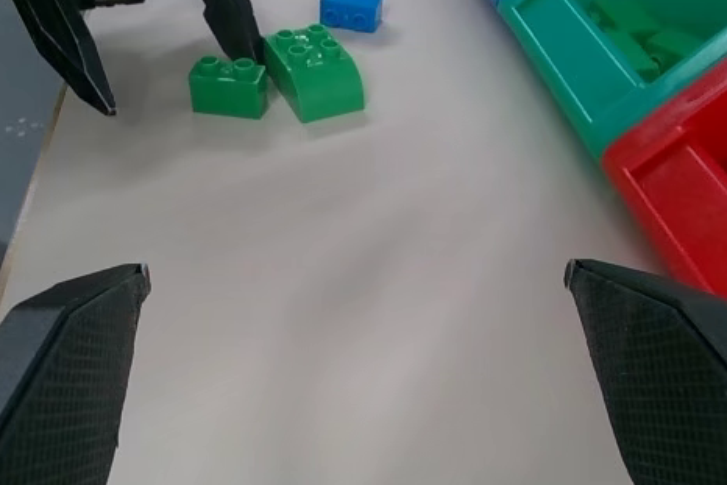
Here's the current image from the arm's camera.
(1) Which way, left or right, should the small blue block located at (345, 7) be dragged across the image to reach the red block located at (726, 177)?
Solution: Right
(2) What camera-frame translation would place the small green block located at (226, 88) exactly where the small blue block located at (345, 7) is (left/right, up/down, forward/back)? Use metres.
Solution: 0.052 m right, 0.056 m up and 0.058 m forward
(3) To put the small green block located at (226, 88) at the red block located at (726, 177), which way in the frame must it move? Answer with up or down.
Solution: Down
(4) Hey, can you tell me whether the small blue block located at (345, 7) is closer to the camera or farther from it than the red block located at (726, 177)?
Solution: Farther
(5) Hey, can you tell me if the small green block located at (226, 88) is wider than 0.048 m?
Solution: No
